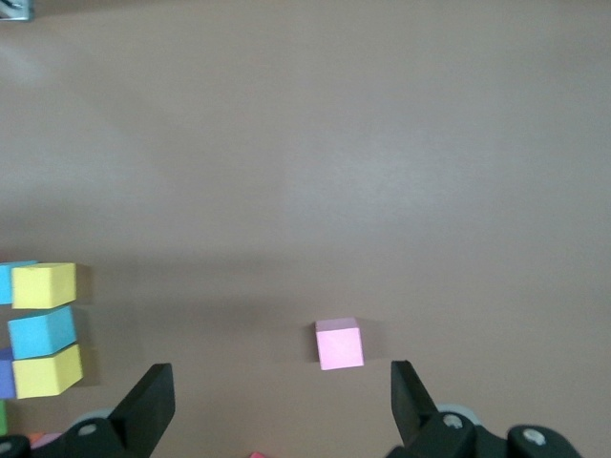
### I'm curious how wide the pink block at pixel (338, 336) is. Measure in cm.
6.3 centimetres

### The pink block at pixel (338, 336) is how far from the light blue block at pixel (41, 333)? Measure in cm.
45.2 centimetres

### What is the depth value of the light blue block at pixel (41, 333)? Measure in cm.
55.8 centimetres

